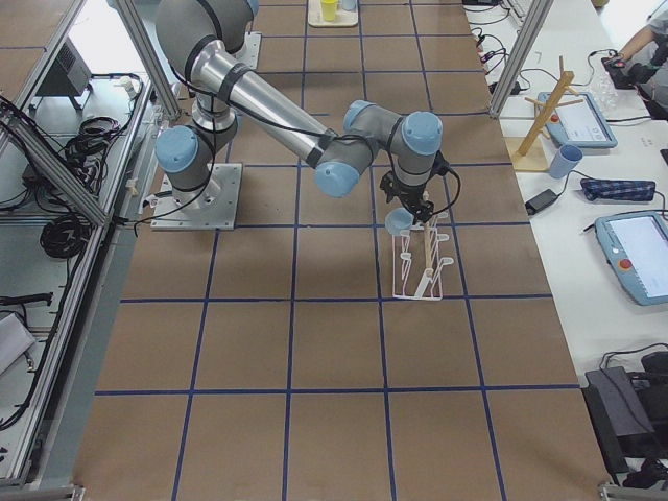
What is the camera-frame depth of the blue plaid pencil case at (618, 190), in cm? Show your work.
Edge pixels: (582, 190), (653, 190)
Physical span ≈ 23.0 cm
Apparent span = 653 − 582 = 71 px
Focal length ≈ 390 px
Distance = focal length × physical span / apparent span = 390 × 23.0 / 71 = 126.3 cm
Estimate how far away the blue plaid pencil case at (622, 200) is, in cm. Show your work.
Edge pixels: (593, 200), (651, 200)
Physical span ≈ 19.5 cm
Apparent span = 651 − 593 = 58 px
Distance = focal length × physical span / apparent span = 390 × 19.5 / 58 = 131.1 cm
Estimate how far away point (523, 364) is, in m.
0.971
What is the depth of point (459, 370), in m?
0.967
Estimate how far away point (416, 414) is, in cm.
91.6
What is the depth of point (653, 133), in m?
1.465
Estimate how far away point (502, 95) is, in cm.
132.2
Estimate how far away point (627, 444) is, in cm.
89.2
